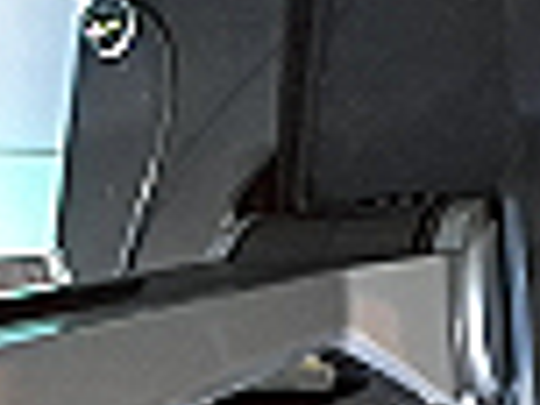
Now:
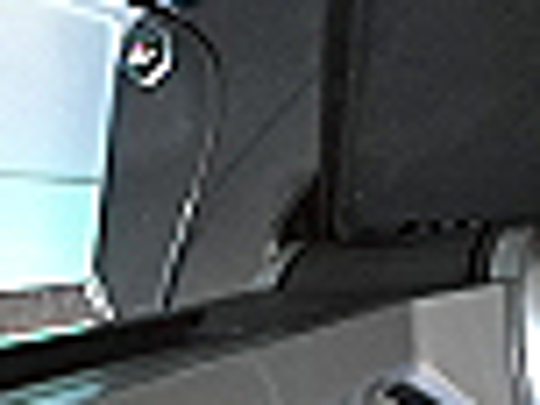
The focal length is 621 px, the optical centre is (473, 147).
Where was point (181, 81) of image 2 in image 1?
[143, 54]
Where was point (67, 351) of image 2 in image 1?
[1, 312]
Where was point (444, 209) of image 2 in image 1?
[401, 184]
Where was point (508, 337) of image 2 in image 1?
[451, 306]
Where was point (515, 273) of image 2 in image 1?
[458, 245]
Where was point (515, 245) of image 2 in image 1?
[460, 218]
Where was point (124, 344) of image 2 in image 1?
[57, 308]
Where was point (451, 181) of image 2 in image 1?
[408, 156]
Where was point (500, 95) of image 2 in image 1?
[459, 72]
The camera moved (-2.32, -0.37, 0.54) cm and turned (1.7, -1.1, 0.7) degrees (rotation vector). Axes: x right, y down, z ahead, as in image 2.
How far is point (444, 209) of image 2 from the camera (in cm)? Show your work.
In image 1: (401, 184)
Lens distortion: small
Without the rotation = (401, 184) rotated by (-1.7, 1.1, -0.7) degrees = (413, 203)
Disparity in x = 413 - 444 = -31 px
Pixels from centre = 413 - 473 = -60 px
Depth = (focal length · move right - pixels from centre · move ahead) / disparity = (621 · (-2.32) - (-60) · 0.54) / (-31) = (-1440.72 - (-32.4)) / (-31) = -1408.32 / (-31) = 45.4 cm
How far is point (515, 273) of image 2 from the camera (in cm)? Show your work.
In image 1: (458, 245)
Lens distortion: small
Without the rotation = (458, 245) rotated by (-1.7, 1.1, -0.7) degrees = (471, 264)
Disparity in x = 471 - 515 = -44 px
Pixels from centre = 471 - 473 = -2 px
Depth = (focal length · move right - pixels from centre · move ahead) / disparity = (621 · (-2.32) - (-2) · 0.54) / (-44) = (-1440.72 - (-1.08)) / (-44) = -1439.64 / (-44) = 32.7 cm
